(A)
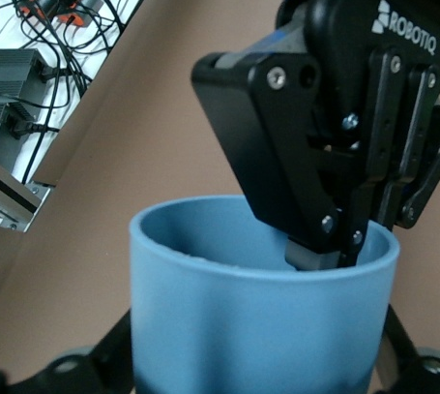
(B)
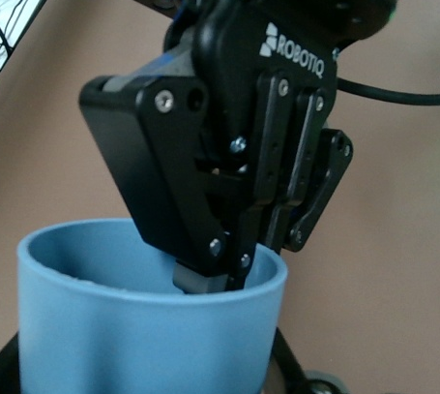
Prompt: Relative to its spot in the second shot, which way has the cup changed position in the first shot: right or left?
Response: right

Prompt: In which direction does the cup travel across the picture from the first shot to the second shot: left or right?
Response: left

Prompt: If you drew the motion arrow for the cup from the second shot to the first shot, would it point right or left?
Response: right

